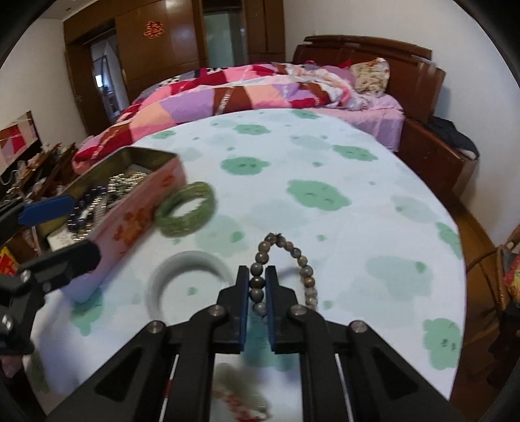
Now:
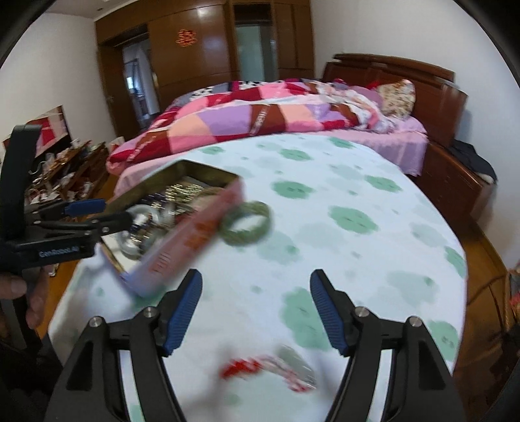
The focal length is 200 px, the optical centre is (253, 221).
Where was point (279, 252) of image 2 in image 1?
[222, 239]
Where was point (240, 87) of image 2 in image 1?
[206, 73]
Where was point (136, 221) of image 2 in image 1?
[77, 219]
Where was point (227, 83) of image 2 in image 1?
[195, 71]
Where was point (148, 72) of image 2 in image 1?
[117, 68]
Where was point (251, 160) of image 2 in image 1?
[202, 140]
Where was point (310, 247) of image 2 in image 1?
[261, 231]
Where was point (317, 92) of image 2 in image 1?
[286, 72]
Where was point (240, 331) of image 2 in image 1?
hidden
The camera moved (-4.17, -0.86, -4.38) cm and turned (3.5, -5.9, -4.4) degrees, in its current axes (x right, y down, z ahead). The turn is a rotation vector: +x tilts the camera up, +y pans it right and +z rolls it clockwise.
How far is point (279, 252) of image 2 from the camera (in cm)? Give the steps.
Match in image 1: (222, 239)
Lens distortion: small
With the camera's turn undone = (222, 239) rotated by (-3.5, 5.9, 4.4) degrees = (241, 249)
Shift in x = 241 - 279 = -38 px
Pixels from centre = 241 - 253 = -12 px
Depth = (focal length * move right - pixels from centre * move ahead) / shift = (200 * (-4.17) - (-12) * (-4.38)) / (-38) = (-834 - 52.56) / (-38) = -886.56 / (-38) = 23.3 cm
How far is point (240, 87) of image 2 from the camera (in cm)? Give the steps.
Match in image 1: (206, 73)
Lens distortion: too large to triangulate
Depth by eye ≈ 172.3 cm
